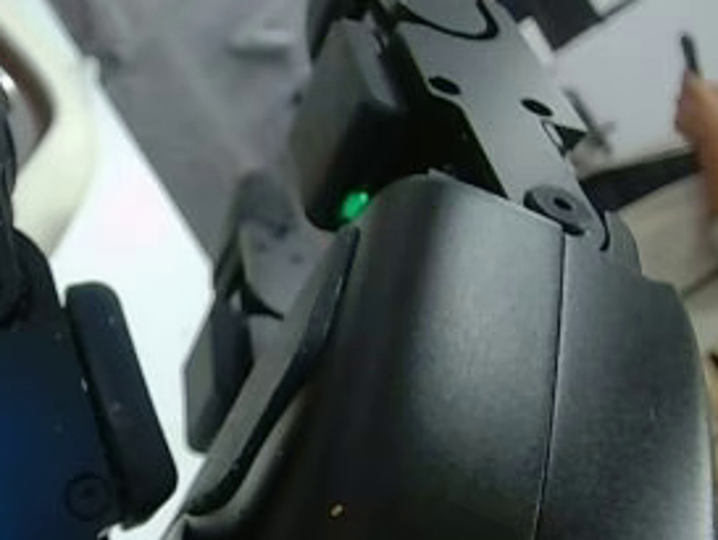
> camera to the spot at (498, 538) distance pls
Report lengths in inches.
Approximately 2.4 in
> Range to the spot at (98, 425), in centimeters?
Approximately 7.2 cm
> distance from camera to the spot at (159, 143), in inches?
Approximately 102.2 in
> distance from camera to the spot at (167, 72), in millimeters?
Approximately 2823 mm
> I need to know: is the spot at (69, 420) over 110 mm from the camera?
No
